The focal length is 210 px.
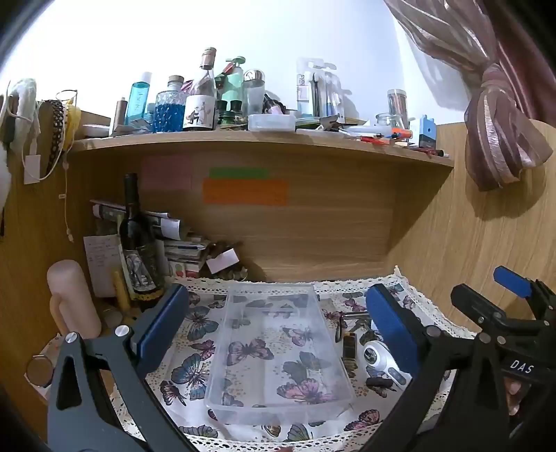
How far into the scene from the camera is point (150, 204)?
48.4cm

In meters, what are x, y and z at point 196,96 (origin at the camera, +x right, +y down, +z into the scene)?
(-0.128, -0.204, 0.277)

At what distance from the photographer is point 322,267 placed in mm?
583

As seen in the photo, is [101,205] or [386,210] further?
[386,210]

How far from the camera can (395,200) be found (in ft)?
1.788

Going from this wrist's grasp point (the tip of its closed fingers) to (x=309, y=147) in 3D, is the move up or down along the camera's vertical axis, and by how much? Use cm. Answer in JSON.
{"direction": "up", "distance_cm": 15.6}

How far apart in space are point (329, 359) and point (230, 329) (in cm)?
19.0

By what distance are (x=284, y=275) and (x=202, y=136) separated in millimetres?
422

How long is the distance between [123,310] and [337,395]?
1.481ft

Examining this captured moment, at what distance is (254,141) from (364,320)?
1.322 feet

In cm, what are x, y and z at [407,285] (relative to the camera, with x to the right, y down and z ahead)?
(33.1, 15.5, 45.7)

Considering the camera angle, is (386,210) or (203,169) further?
(386,210)

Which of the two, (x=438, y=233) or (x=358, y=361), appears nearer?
(x=358, y=361)

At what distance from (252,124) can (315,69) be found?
11.86 inches

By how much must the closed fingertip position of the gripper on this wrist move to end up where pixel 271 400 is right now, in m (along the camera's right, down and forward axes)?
(-0.009, 0.205, 0.089)

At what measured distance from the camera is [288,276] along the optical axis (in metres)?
0.578

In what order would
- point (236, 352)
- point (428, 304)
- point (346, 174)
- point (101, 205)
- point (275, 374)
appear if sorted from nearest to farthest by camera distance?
point (275, 374) < point (236, 352) < point (101, 205) < point (428, 304) < point (346, 174)

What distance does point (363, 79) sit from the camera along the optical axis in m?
0.471

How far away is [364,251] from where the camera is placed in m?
0.585

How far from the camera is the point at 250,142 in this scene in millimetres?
301

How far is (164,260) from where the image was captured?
0.395m

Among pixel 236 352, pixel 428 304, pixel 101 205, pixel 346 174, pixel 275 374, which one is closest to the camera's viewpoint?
pixel 275 374

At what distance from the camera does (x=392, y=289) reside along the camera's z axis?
49.2 centimetres

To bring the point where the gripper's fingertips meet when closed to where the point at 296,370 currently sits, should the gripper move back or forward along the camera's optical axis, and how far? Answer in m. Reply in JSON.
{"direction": "forward", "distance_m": 0.147}

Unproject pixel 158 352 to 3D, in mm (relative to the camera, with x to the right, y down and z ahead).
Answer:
(-48, 52, 66)

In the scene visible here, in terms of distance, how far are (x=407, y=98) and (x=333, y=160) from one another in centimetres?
34.9

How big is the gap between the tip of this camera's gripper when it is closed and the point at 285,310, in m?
0.332
